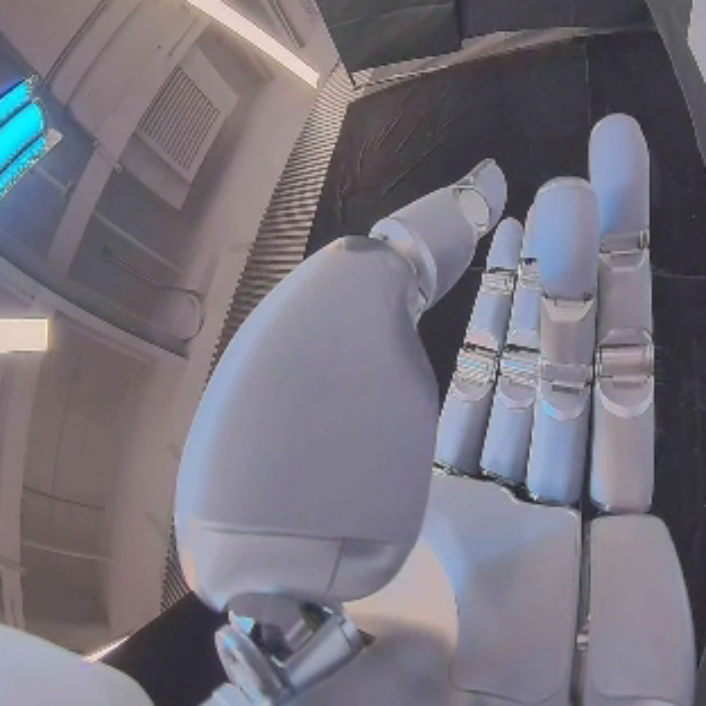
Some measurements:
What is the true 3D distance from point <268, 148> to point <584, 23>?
About 1.734 metres, straight-line.
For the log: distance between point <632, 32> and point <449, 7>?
That's roughly 0.766 metres.
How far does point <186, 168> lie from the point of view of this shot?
That's 1.427 metres.
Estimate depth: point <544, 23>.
I'd estimate 0.738 metres.
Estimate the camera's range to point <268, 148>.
That's 1.680 metres.
